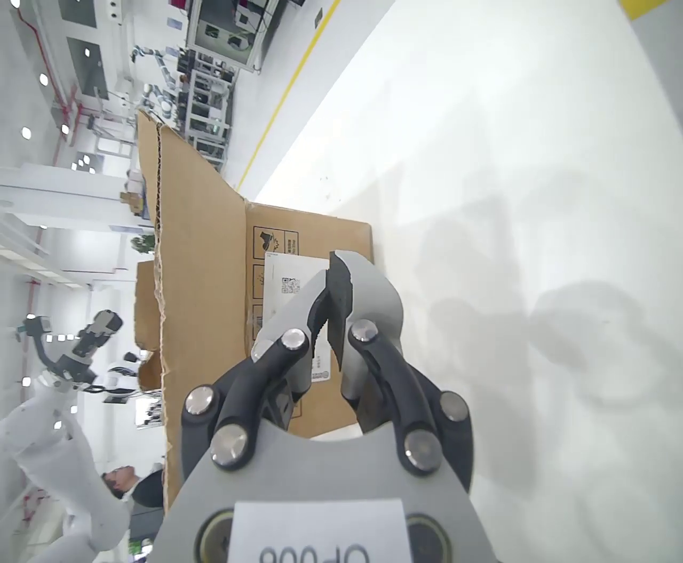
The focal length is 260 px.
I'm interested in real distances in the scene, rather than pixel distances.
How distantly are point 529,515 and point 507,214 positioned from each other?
0.703 ft

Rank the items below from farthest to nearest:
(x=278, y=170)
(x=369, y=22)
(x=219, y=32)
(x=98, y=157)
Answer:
1. (x=98, y=157)
2. (x=219, y=32)
3. (x=369, y=22)
4. (x=278, y=170)

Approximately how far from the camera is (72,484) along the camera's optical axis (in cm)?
45.2

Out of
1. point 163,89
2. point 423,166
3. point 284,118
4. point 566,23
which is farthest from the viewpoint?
point 163,89

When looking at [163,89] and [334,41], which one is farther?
[163,89]

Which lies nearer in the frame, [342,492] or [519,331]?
[342,492]

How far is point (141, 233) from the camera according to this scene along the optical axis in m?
4.843

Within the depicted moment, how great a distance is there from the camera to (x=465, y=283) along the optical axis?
213mm

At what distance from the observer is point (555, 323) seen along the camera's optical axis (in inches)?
6.15

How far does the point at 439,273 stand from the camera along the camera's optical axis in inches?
9.29

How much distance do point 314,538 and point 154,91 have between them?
559.2cm

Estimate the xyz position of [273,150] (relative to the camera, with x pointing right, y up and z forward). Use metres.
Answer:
(-0.603, 1.219, 2.582)

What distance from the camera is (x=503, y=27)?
18.6 centimetres

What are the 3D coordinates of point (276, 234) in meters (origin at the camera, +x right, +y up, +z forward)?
(-0.057, 0.036, 0.258)

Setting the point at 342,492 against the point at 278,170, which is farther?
the point at 278,170

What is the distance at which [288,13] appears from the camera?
2419mm

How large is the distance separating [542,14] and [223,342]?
0.333 metres

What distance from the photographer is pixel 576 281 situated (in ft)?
0.486

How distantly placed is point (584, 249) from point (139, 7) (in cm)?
666.3

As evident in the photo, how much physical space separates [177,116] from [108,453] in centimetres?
623.4

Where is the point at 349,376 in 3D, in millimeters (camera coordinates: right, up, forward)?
(6, -37, 89)

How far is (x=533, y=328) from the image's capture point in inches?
6.58
